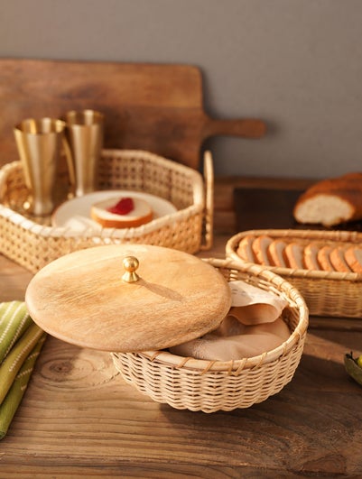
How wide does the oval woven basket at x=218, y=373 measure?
approx. 0.192 m

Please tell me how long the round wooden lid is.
approx. 0.226 m

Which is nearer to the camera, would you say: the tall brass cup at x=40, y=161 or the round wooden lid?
the round wooden lid

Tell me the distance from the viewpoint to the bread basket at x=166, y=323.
approx. 1.037 m

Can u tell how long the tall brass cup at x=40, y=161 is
approx. 0.147 m

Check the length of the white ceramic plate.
approx. 0.176 m

